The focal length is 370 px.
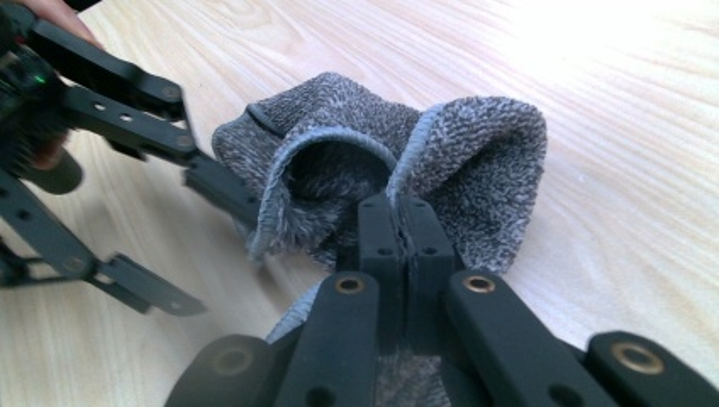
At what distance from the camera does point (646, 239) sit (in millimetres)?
153

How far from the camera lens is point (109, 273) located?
12.9 cm

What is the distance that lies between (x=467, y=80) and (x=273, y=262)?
0.156m

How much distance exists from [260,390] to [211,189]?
12.2cm

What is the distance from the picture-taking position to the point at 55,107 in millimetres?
142

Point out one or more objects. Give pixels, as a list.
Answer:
- cloth (473, 160)

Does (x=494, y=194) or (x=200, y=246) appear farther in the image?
(x=200, y=246)

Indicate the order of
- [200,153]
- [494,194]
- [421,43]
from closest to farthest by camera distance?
[494,194] → [200,153] → [421,43]

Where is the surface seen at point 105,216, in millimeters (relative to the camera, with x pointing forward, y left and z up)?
(230, 159, -8)

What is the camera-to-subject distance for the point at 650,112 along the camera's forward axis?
0.185 meters

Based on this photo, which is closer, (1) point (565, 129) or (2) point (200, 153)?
(2) point (200, 153)

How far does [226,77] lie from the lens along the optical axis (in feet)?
0.925

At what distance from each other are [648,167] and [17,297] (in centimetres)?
34.1

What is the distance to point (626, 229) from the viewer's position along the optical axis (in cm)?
15.7

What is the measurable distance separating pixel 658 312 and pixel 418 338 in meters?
0.118

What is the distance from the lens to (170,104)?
15.6 cm

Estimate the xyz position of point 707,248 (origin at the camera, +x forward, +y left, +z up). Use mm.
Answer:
(146, -139, -18)

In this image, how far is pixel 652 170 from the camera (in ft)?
0.552
